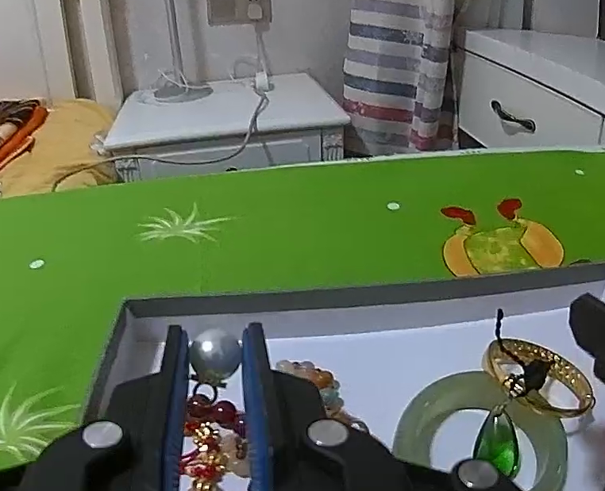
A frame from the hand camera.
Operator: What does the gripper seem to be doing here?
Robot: Picking up or placing jewelry
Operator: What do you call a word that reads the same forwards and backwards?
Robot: A palindrome
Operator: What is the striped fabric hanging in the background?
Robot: A curtain
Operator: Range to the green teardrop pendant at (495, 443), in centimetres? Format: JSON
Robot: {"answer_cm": 18.7}
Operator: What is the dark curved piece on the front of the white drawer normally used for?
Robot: Pulling the drawer open
